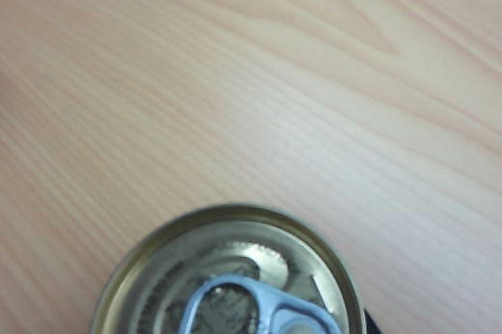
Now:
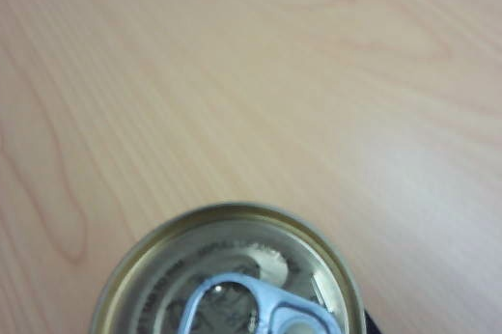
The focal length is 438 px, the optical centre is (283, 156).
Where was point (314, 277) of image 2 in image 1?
moved
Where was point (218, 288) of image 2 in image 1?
moved
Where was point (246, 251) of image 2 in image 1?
moved
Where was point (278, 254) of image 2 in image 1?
moved
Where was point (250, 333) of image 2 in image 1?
moved
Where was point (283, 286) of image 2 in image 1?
moved
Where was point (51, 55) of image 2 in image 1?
out of view
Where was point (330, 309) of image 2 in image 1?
moved
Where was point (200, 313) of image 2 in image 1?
moved
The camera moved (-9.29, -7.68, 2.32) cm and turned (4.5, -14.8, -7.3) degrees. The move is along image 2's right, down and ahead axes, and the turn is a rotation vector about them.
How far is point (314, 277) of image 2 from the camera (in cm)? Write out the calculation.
Match in image 1: it moved, so can't triangulate
Depth: about 9.7 cm
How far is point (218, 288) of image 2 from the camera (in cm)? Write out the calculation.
Match in image 1: it moved, so can't triangulate
Depth: about 9.6 cm
